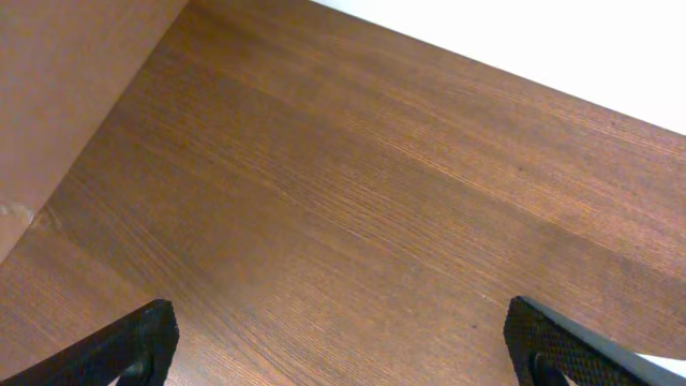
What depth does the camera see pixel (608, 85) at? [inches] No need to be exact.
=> 15 inches
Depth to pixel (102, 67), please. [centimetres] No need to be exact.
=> 44 centimetres
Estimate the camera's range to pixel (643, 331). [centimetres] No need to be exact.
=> 32 centimetres
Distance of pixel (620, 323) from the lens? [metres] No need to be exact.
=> 0.33 metres
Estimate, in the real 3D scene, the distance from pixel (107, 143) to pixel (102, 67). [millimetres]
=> 96 millimetres
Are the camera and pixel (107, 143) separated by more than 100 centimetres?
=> no
